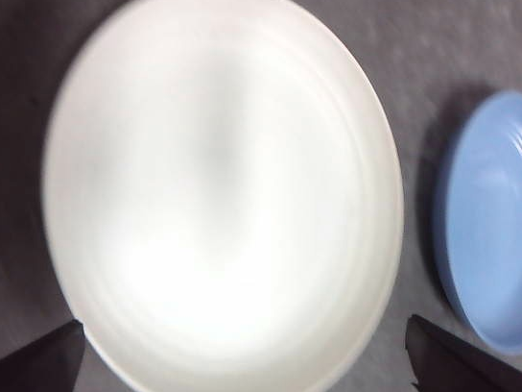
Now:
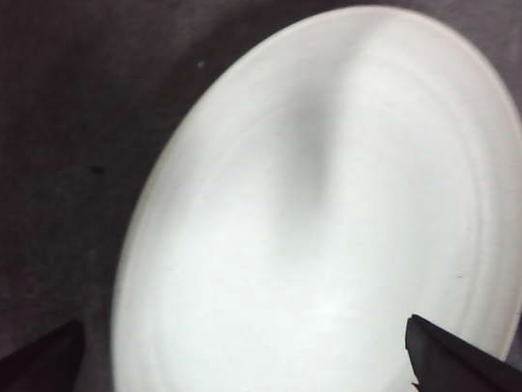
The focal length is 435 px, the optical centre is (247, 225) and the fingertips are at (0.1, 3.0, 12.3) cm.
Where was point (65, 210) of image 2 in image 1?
[11, 131]
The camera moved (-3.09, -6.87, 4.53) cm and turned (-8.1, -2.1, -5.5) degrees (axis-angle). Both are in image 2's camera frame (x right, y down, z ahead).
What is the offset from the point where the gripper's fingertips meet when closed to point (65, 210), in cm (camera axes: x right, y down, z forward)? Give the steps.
Match in image 1: (11, 131)
Lens distortion: small
With the camera's turn undone = (11, 131) rotated by (8.1, 2.1, 5.5) degrees = (34, 44)
Disparity in y = 44 - 210 = -166 px
Pixels from centre = 44 - 225 = -181 px
Depth = (focal length × move down - pixels from centre × move ahead) / disparity = (435 × (-6.87) - (-181) × 4.53) / (-166) = (-2988.45 - (-819.93)) / (-166) = -2168.52 / (-166) = 13.1 cm
Right of the camera = (x - centre x) × depth / focal length = (65 - 247) × 13.1 / 435 = -5.5 cm
Down from the camera = (y - centre y) × depth / focal length = (210 - 225) × 13.1 / 435 = -0.5 cm
From the fingertips = (right, down, depth) - fingertips = (-5.5, -0.5, 13.1) - (0.1, 3.0, 12.3) = (-5.6, -3.5, 0.8) cm
If I closed now, would that point be between the fingertips? no
